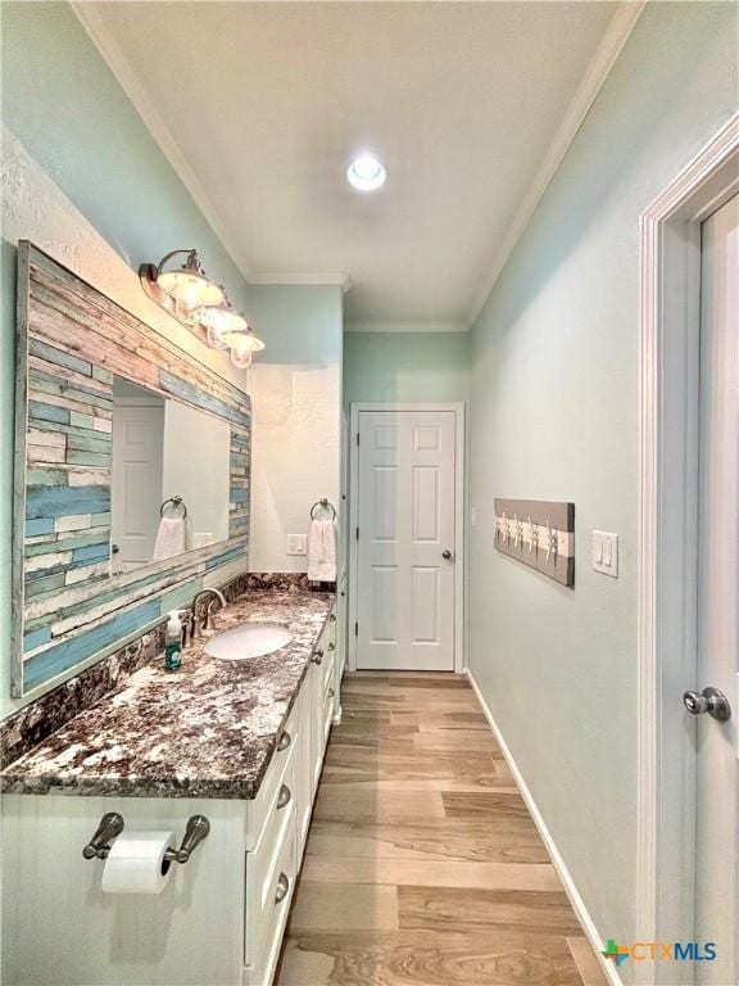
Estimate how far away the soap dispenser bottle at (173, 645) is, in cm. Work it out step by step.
Opposite edges: (174, 610), (173, 671)
True size: about 19.1 cm
Apparent size = sqrt((174 - 173)^2 + (671 - 610)^2) = 61 px
Focal length: about 410 px
Distance = focal length * true size / apparent size = 410 * 19.1 / 61 = 128.4 cm
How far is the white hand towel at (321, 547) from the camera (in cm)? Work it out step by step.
Opposite edges: (321, 519), (321, 582)
True size: about 34.1 cm
Apparent size = 582 - 519 = 63 px
Distance = focal length * true size / apparent size = 410 * 34.1 / 63 = 221.9 cm
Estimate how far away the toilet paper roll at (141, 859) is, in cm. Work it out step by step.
Opposite edges: (103, 863), (172, 864)
True size: about 12.2 cm
Apparent size = sqrt((172 - 103)^2 + (864 - 863)^2) = 69 px
Distance = focal length * true size / apparent size = 410 * 12.2 / 69 = 72.5 cm
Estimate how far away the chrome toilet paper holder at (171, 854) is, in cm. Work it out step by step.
Opposite edges: (93, 834), (205, 838)
True size: about 21.3 cm
Apparent size = sqrt((205 - 93)^2 + (838 - 834)^2) = 112 px
Distance = focal length * true size / apparent size = 410 * 21.3 / 112 = 78.0 cm
